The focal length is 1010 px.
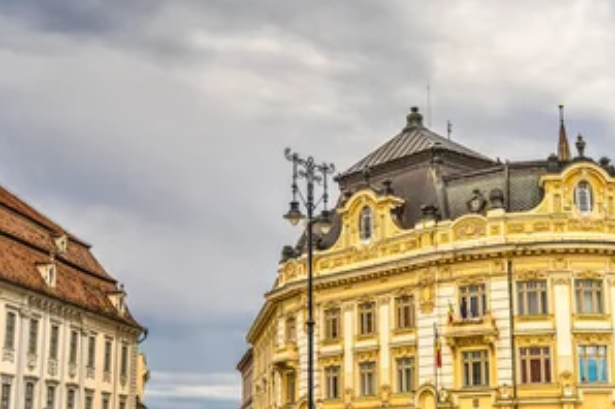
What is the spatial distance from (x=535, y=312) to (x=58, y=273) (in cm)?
2675

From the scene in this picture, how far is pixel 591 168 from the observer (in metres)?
51.6

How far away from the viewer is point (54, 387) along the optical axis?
5609cm

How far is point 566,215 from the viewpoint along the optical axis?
168 ft

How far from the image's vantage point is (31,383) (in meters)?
53.7

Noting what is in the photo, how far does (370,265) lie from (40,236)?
19199 millimetres

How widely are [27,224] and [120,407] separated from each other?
14.1 meters

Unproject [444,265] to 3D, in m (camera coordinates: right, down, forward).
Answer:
(7.25, 3.21, 53.09)

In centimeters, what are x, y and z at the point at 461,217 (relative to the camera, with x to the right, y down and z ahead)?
(818, 72, 5340)

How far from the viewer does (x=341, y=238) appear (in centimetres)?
5982

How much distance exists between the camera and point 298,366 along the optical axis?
60.5 meters

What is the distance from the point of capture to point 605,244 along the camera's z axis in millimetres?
50537

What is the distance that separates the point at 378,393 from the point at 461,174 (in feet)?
42.5

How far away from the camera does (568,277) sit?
165 feet

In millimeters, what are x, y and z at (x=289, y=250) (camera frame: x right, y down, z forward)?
(-1078, 2961, 65067)

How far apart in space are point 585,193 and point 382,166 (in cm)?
1416

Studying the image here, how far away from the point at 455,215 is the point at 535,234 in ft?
17.6

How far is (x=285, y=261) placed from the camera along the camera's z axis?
64.7m
